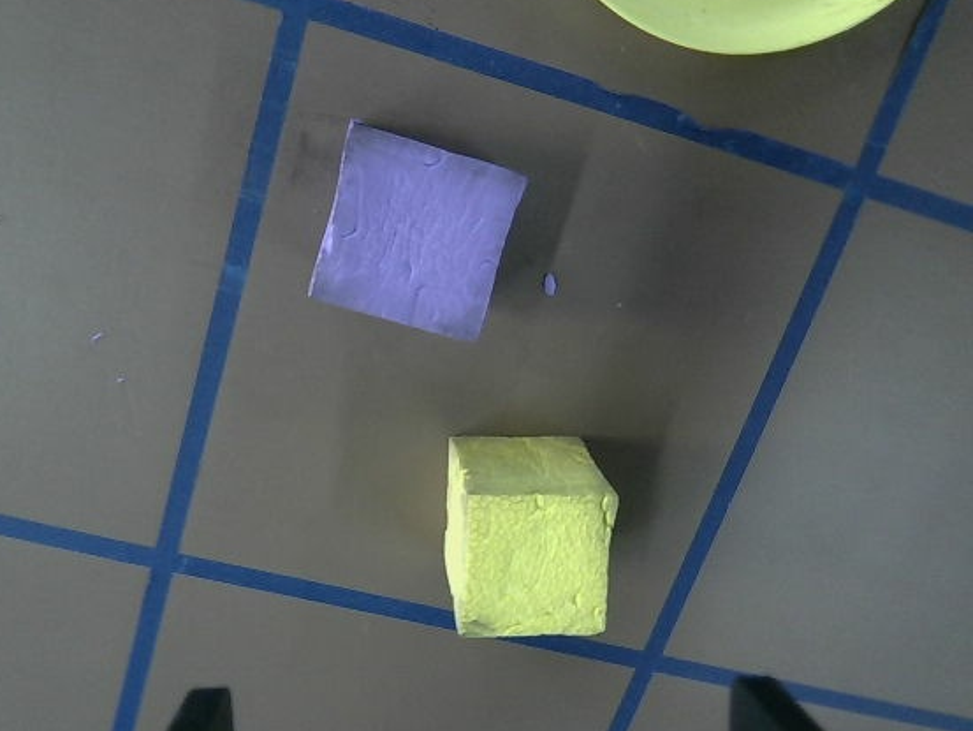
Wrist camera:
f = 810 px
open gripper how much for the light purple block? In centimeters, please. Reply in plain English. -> 5.6 centimeters, roughly.
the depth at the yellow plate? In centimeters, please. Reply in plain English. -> 29.7 centimeters from the camera.
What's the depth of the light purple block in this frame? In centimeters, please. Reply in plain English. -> Close to 26.6 centimeters.
